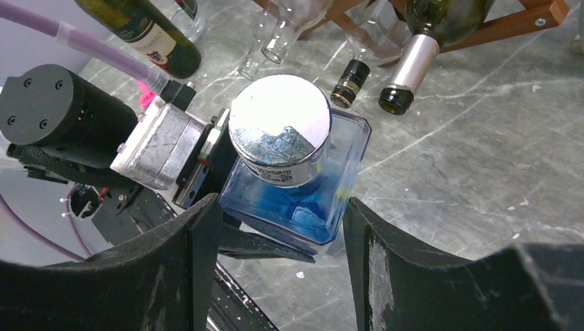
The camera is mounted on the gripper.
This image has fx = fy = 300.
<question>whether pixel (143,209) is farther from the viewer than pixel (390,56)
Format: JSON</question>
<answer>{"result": true}</answer>
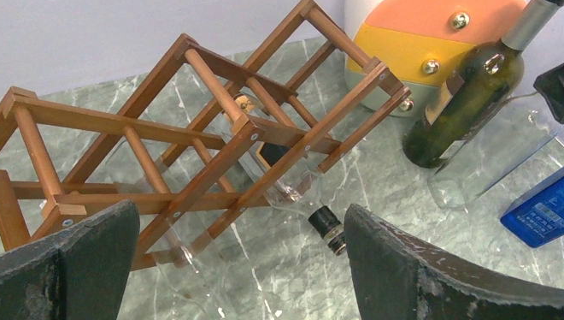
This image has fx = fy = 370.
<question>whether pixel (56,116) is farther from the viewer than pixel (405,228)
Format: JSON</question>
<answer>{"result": false}</answer>
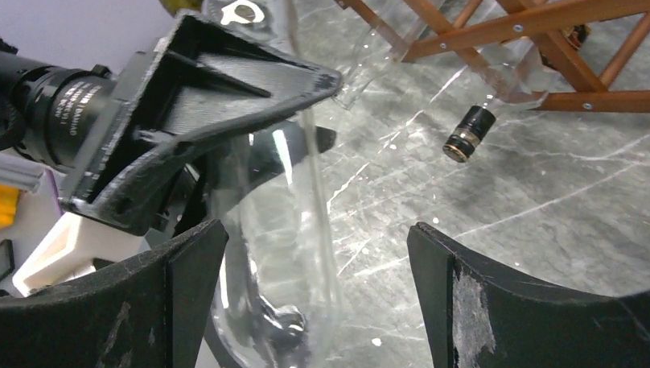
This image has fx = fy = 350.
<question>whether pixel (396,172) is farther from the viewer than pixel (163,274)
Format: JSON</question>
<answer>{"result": true}</answer>
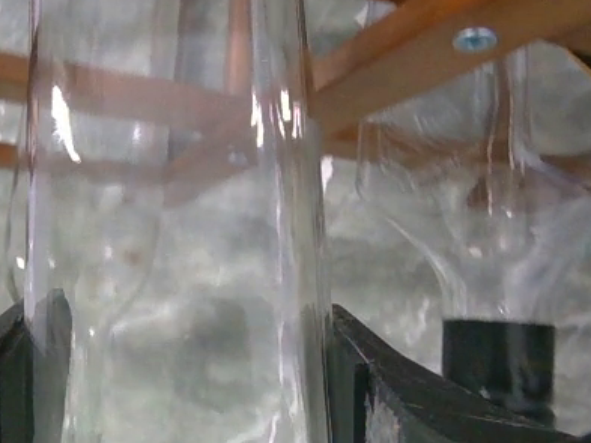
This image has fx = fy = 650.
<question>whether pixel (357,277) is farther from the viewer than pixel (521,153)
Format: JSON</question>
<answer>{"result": true}</answer>
